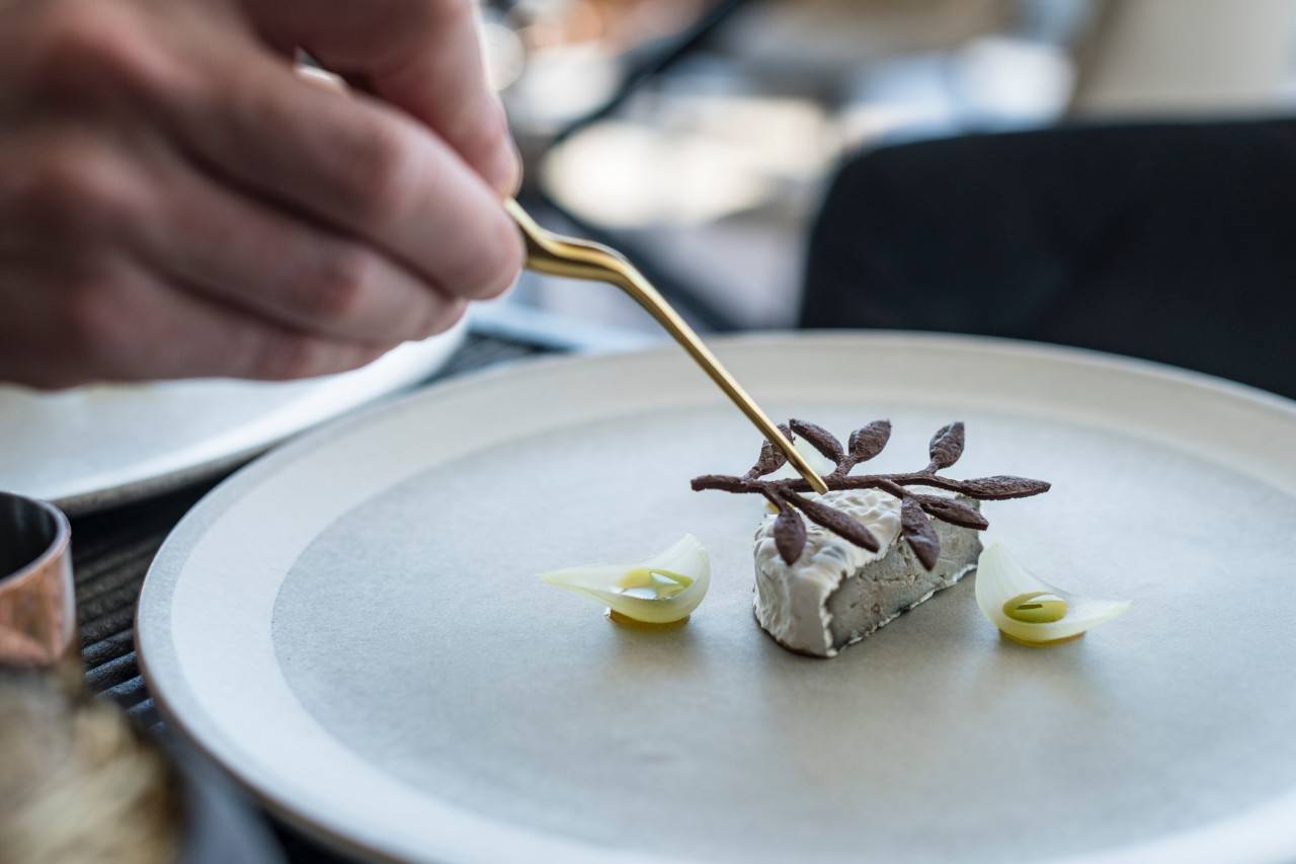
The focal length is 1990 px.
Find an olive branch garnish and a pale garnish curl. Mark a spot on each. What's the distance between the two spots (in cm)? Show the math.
Olive branch garnish: pixel (887, 483), depth ~ 45.1 cm
Pale garnish curl: pixel (646, 582), depth ~ 43.0 cm
Difference in the image plane ~ 5.9 cm
Depth difference = 45.1 - 43.0 = 2.1 cm
Distance = sqrt(difference in the image plane**2 + depth difference**2) = sqrt(5.9**2 + 2.1**2) = 6.3 cm
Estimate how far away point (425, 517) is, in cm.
48.1
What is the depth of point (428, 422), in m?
0.52
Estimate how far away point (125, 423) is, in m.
0.52
